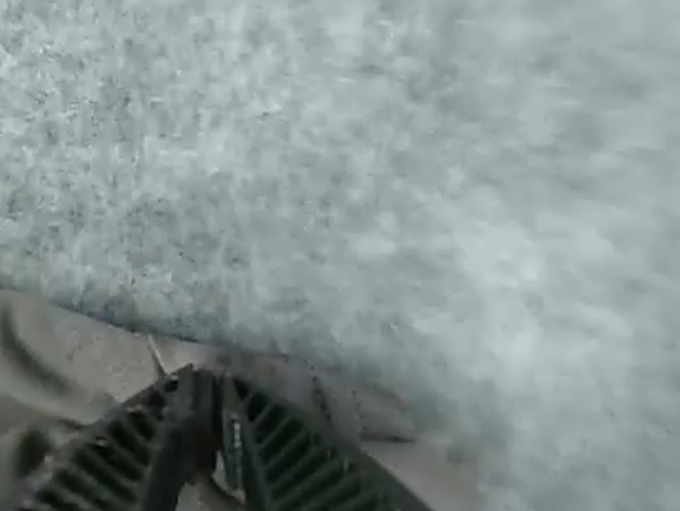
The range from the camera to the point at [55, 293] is 161 millimetres.
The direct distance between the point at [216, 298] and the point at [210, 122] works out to 39 millimetres.
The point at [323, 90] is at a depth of 153 millimetres.
